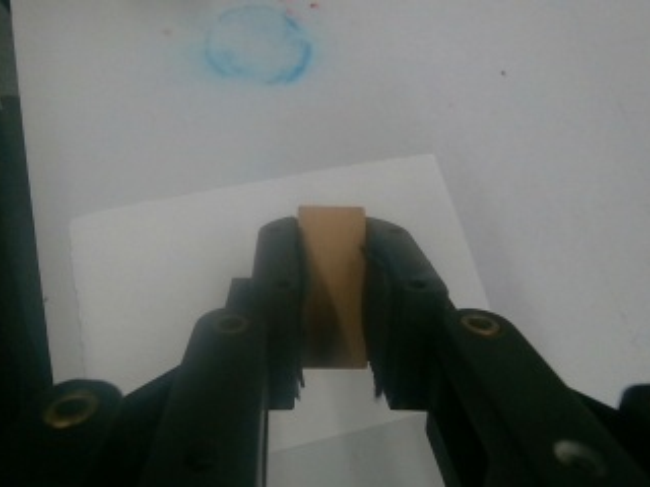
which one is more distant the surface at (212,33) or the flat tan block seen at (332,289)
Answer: Given the surface at (212,33) and the flat tan block seen at (332,289), the farther one from the lens is the surface at (212,33).
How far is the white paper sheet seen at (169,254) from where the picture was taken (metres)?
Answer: From where the picture was taken, the white paper sheet seen at (169,254) is about 0.165 metres away.
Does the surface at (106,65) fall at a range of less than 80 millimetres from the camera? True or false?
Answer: false
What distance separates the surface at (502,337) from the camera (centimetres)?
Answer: Relative to the camera, the surface at (502,337) sits at a depth of 7.1 centimetres.
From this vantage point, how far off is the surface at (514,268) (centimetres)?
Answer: The distance from the camera to the surface at (514,268) is 18.2 centimetres.
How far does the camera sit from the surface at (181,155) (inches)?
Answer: Looking through the camera, the surface at (181,155) is about 7.0 inches away.
